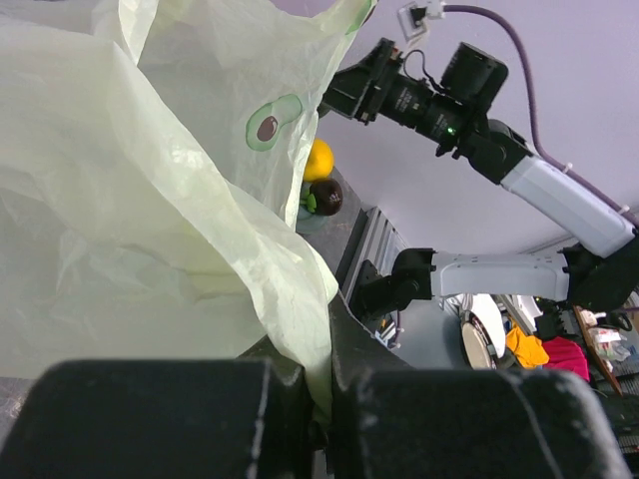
The camera is separated from the spot at pixel <595, 182> by 768 mm.
The camera is separated from the spot at pixel <338, 91> by 489 mm.
The camera is separated from the spot at pixel <613, 170> by 745 mm.
The camera is separated from the spot at pixel <621, 425> by 3196 mm.
The camera is separated from the spot at pixel <366, 386> by 37 mm.
The camera is separated from the spot at pixel <376, 281> by 693 mm.
